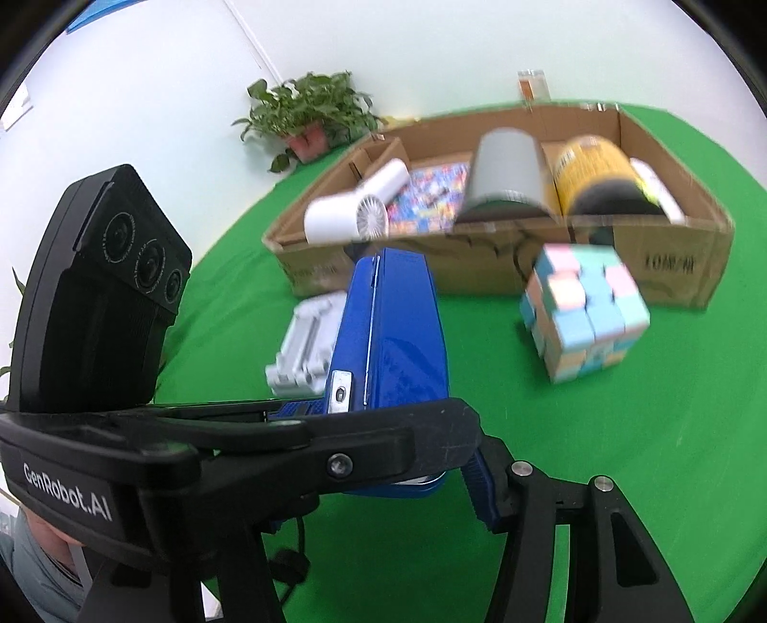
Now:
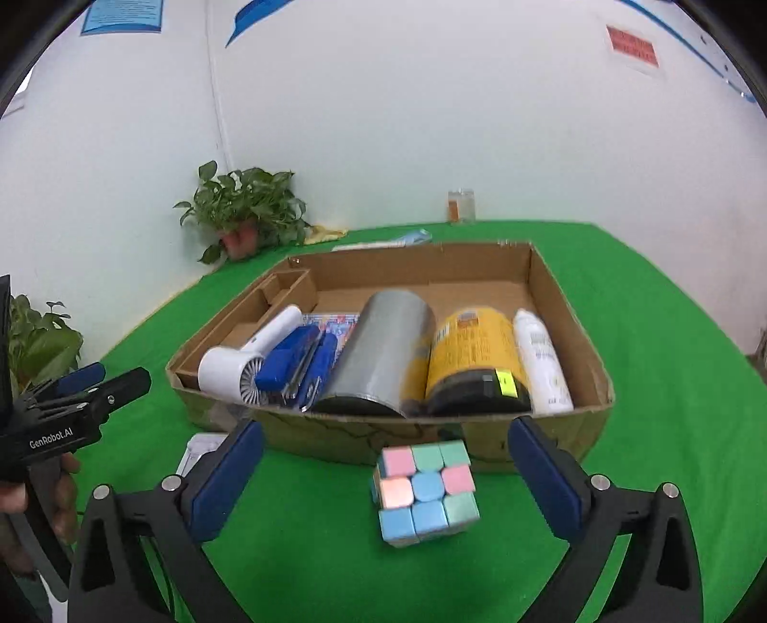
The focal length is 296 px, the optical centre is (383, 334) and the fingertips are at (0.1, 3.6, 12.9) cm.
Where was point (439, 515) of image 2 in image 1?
[615, 316]
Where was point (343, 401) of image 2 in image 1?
[492, 207]
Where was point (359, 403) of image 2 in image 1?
[508, 208]
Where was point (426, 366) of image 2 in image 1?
[555, 190]
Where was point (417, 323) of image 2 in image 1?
[535, 156]
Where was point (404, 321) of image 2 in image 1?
[523, 151]
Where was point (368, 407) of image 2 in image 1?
[518, 210]
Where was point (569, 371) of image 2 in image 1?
[684, 207]
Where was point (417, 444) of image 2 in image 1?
[573, 246]
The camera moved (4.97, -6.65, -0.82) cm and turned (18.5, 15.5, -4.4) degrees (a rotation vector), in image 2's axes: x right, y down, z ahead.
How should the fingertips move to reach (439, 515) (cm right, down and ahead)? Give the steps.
Match in image 1: (615, 316)
Lens distortion: too large to triangulate
Estimated depth ≈ 15.0 cm
Right of the camera ≈ 3.4 cm
Down from the camera ≈ 10.8 cm
From the fingertips = (right, down, depth) - fingertips = (3.4, 10.8, 15.0) - (0.1, 3.6, 12.9) = (3.3, 7.2, 2.1) cm
Between the fingers? no
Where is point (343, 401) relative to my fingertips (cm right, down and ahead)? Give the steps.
Match in image 1: (492, 207)
Lens distortion: too large to triangulate
Estimated depth ≈ 21.0 cm
Right of the camera ≈ -2.9 cm
Down from the camera ≈ 4.9 cm
From the fingertips = (right, down, depth) - fingertips = (-2.9, 4.9, 21.0) - (0.1, 3.6, 12.9) = (-3.0, 1.3, 8.1) cm
Between the fingers? no
